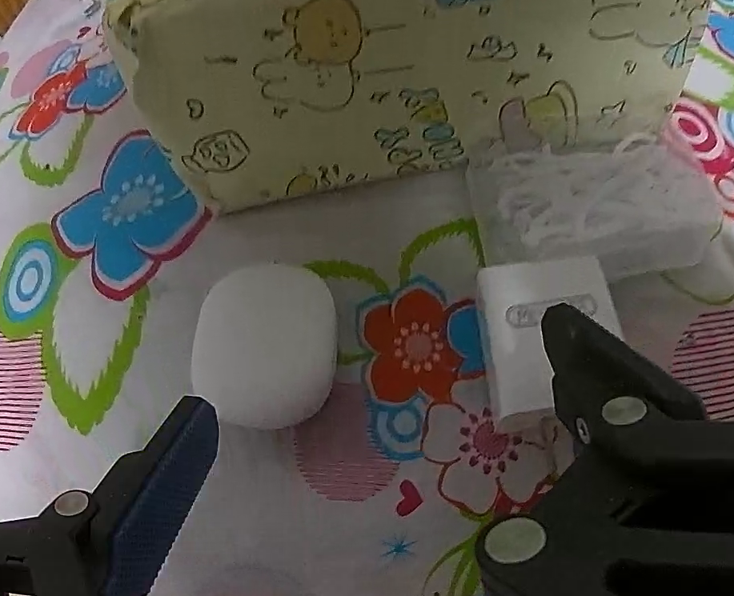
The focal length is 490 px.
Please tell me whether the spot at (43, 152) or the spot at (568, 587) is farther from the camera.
the spot at (43, 152)
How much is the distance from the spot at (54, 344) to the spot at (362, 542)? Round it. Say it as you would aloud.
six inches
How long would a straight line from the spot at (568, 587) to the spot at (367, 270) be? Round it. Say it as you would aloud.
five inches
